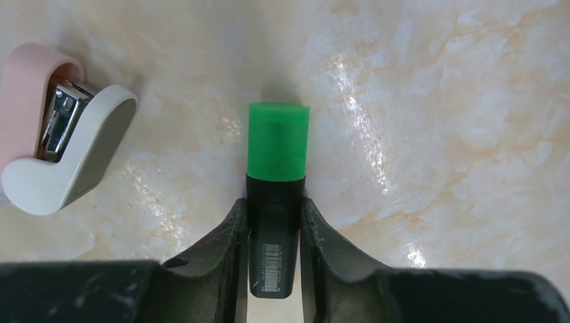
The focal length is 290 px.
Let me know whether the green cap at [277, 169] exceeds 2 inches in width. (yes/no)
No.

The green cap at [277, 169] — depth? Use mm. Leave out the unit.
126

